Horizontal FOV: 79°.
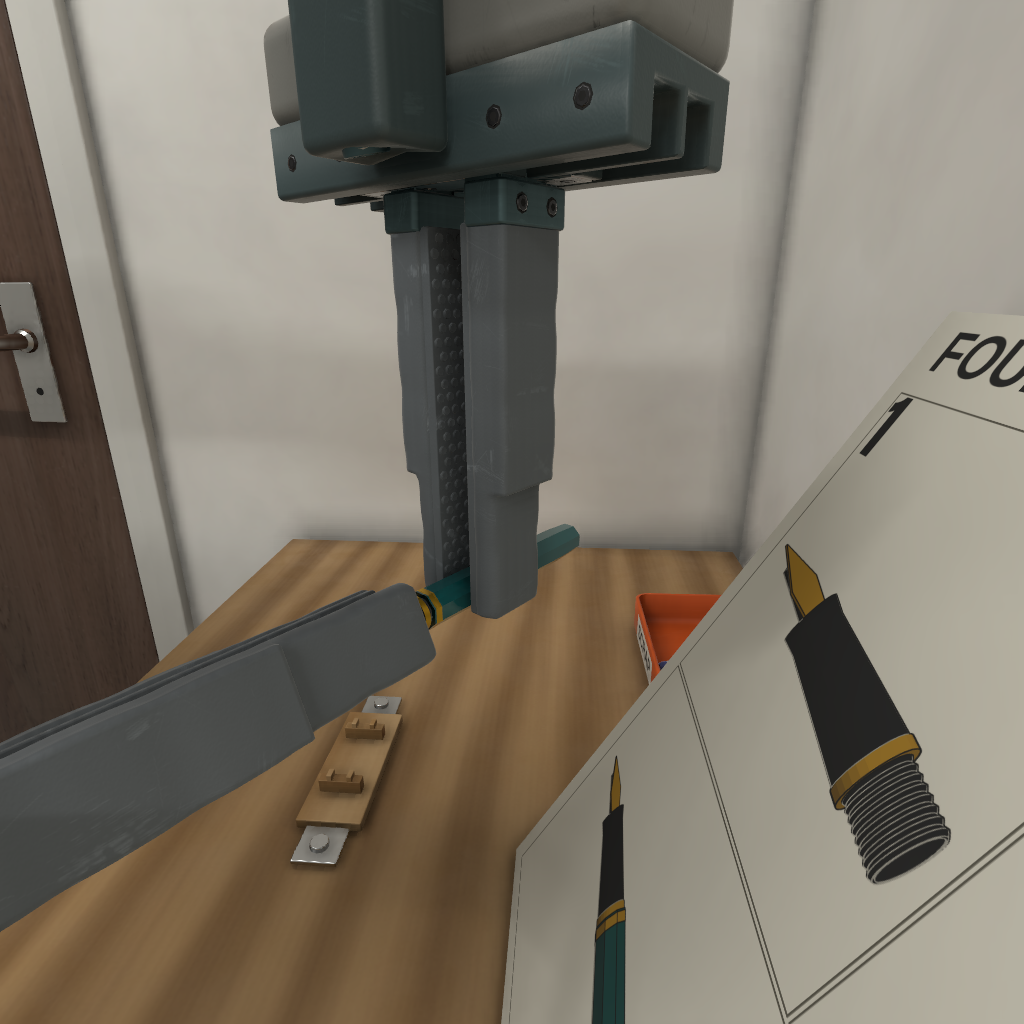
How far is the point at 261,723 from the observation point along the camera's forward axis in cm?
13.7

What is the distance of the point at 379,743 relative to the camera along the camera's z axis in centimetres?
38.5

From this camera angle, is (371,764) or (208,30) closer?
(371,764)

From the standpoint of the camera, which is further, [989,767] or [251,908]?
[251,908]

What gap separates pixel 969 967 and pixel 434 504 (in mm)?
166

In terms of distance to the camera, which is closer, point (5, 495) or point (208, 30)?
point (208, 30)

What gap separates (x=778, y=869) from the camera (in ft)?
0.510

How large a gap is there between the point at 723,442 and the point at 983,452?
0.499 metres

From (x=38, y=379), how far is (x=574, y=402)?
595 mm

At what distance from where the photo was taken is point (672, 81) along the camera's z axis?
128 mm

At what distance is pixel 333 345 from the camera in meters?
0.649

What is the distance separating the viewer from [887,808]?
0.137 meters

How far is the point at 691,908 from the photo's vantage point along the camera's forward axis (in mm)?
176

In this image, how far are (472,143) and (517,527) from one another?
10.7 cm

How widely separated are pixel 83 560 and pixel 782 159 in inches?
35.14

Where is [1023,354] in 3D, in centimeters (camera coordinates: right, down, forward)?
(14.2, -4.4, 17.0)

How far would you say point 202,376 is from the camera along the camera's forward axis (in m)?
0.673

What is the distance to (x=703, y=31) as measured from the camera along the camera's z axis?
132mm

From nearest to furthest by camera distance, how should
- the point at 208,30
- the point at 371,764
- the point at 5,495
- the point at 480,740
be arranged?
1. the point at 371,764
2. the point at 480,740
3. the point at 208,30
4. the point at 5,495

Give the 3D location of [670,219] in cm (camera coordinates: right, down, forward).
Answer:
(15.0, -27.7, 58.3)

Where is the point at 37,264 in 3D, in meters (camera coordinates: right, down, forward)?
(-0.499, -0.260, 0.647)

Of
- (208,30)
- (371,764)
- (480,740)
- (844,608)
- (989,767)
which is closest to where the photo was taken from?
(989,767)

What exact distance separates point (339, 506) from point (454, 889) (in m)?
0.487
